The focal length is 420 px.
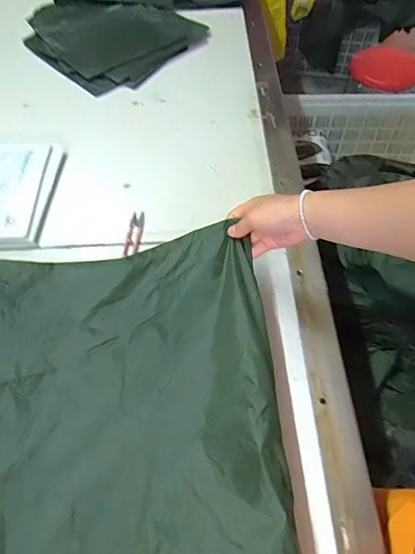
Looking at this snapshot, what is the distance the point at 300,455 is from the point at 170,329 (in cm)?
21.0

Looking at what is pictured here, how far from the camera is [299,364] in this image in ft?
1.73

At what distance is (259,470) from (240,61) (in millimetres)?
825

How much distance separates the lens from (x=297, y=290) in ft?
1.95

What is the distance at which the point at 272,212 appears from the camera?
18.65 inches

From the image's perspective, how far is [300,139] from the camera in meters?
1.57

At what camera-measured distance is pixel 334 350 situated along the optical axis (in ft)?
1.79

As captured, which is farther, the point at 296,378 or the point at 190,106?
the point at 190,106

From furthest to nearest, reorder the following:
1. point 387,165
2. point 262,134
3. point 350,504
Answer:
1. point 387,165
2. point 262,134
3. point 350,504

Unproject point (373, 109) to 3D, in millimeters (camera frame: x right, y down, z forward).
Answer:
(659, -660, 1674)

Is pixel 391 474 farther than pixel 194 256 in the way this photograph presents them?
Yes

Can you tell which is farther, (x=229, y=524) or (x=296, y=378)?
(x=296, y=378)

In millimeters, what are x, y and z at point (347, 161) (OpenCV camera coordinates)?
(386, -320, 1164)

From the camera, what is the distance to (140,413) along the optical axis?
477 mm

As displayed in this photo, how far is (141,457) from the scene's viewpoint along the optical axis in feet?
1.48

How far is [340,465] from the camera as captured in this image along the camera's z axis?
0.46m

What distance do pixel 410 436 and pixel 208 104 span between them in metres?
0.78

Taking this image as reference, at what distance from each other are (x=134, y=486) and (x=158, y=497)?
0.03 meters

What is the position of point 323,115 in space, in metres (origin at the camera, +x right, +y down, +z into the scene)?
(0.453, -0.630, 1.652)

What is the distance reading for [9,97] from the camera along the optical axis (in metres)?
0.86

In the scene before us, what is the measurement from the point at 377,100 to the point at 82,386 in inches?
65.06

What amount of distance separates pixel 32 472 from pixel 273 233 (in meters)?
0.38

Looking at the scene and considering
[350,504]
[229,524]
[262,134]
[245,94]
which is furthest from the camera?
[245,94]
